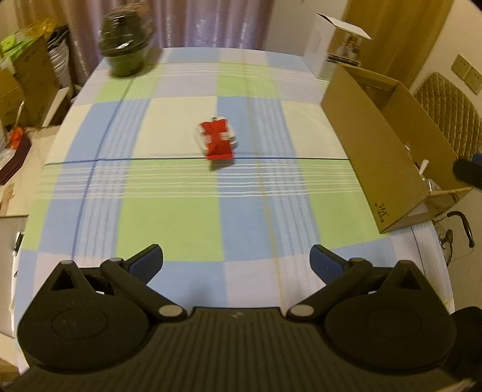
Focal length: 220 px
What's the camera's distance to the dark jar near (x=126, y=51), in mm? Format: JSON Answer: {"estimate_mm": 398}
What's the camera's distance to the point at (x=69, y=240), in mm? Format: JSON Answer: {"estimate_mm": 261}
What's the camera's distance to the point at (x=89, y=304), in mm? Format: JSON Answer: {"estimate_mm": 54}
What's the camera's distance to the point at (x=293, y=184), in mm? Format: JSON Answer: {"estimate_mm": 362}
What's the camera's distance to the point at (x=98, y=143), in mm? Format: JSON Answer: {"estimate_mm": 357}
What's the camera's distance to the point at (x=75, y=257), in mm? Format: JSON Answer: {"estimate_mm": 250}
